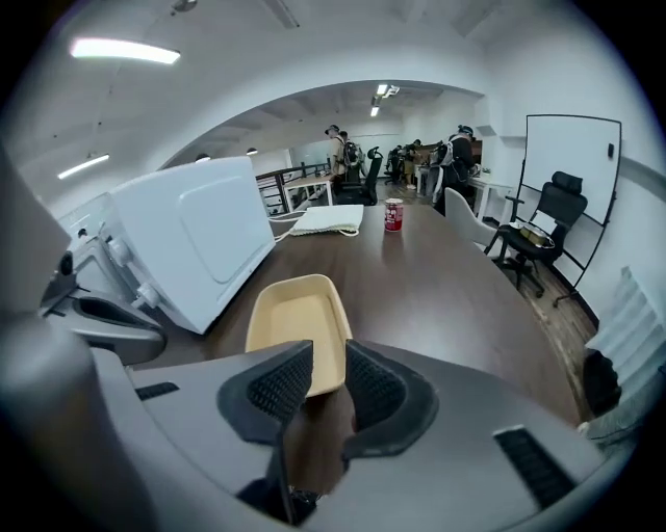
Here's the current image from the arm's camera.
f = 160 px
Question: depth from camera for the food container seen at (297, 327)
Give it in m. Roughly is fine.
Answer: Roughly 0.21 metres from the viewpoint.

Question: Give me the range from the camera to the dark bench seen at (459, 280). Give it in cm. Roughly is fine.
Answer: The depth is 25 centimetres.

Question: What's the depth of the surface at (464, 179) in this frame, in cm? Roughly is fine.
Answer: Its depth is about 160 centimetres.

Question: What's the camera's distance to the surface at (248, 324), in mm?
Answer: 231 millimetres, roughly.

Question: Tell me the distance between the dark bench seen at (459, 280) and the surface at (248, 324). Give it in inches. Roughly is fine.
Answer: roughly 15 inches

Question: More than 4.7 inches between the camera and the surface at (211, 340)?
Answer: yes

